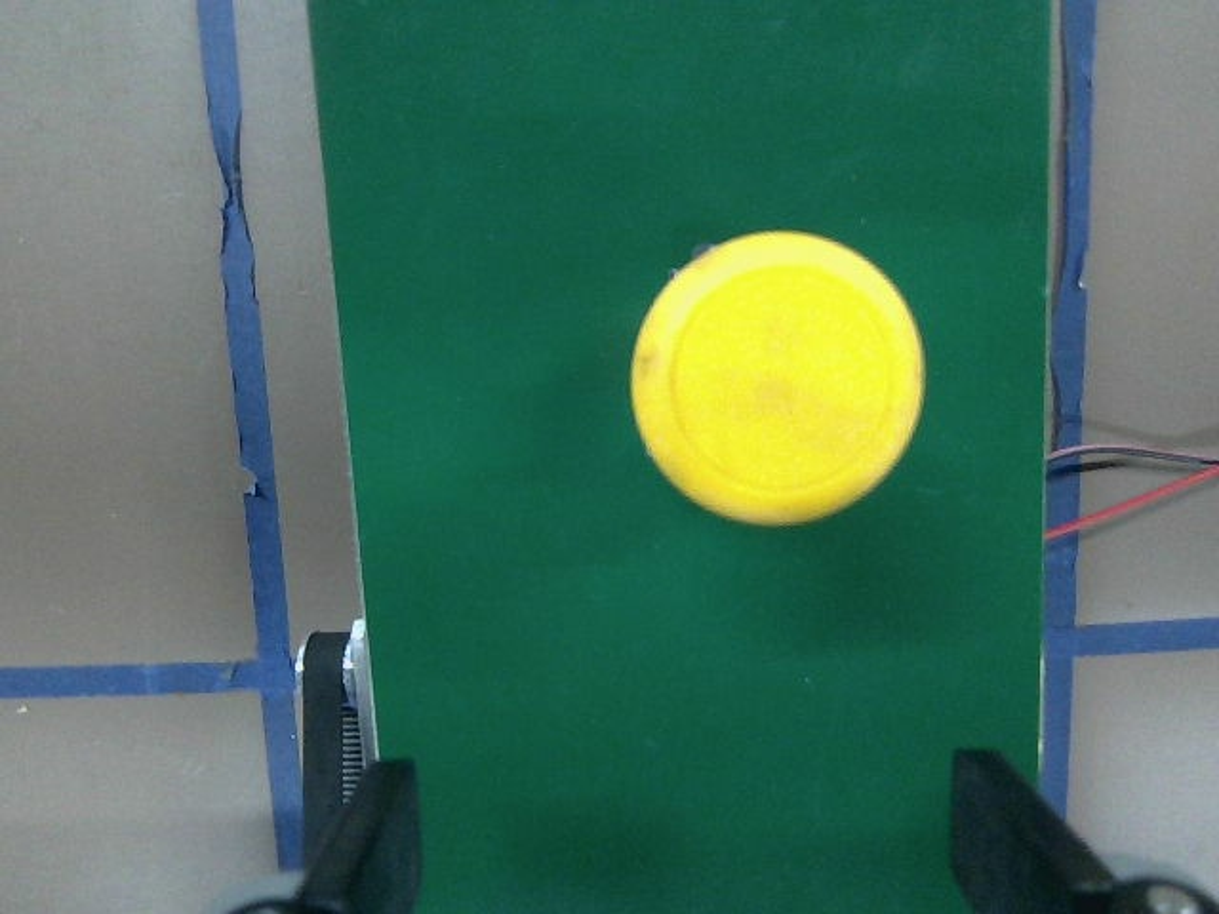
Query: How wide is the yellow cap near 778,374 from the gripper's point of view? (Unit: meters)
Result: Approximately 0.052 m.
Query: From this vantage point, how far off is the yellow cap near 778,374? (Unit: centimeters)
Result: Approximately 15.2 cm.
